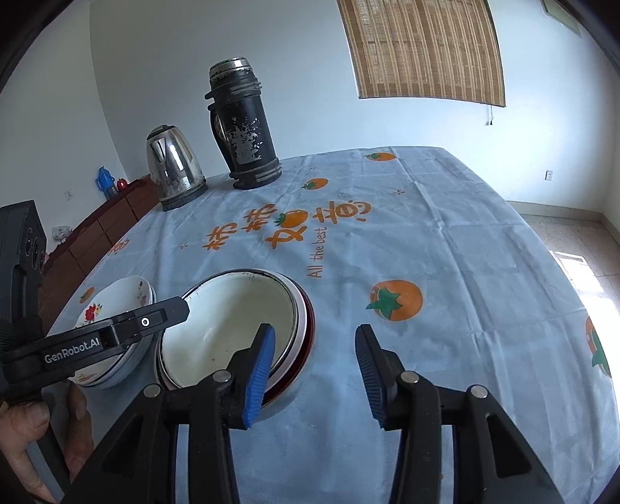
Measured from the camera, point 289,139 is 171 centimeters away.
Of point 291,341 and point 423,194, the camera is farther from point 423,194.
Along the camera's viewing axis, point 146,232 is 53 centimeters out.
